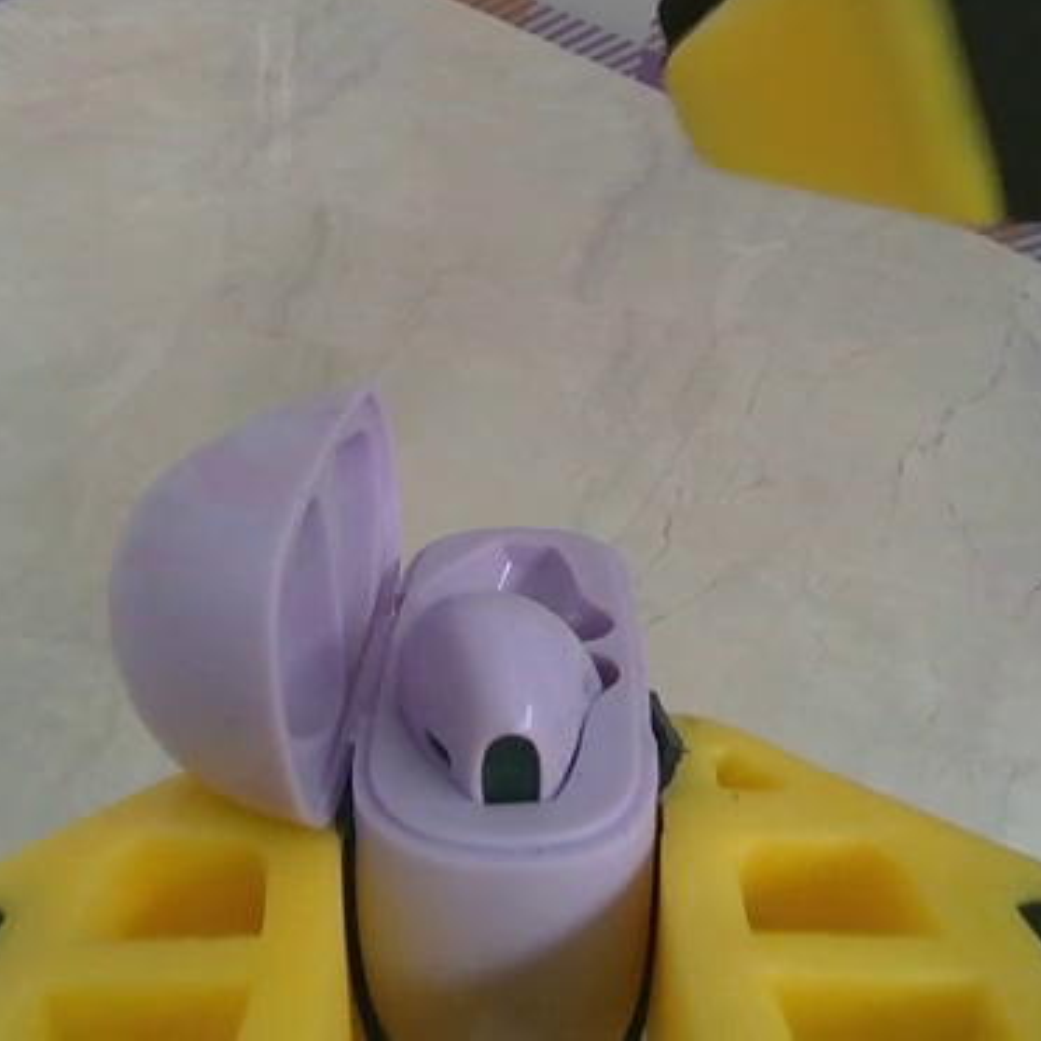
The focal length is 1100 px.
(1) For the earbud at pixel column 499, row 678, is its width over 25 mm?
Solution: No.
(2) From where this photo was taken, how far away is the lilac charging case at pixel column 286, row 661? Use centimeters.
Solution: About 6.7 cm.
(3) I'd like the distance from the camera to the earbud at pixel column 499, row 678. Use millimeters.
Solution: About 68 mm.
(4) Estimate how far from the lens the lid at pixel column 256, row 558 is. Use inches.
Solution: About 2.6 in.
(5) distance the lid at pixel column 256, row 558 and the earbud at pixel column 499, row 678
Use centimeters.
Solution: About 1.7 cm.
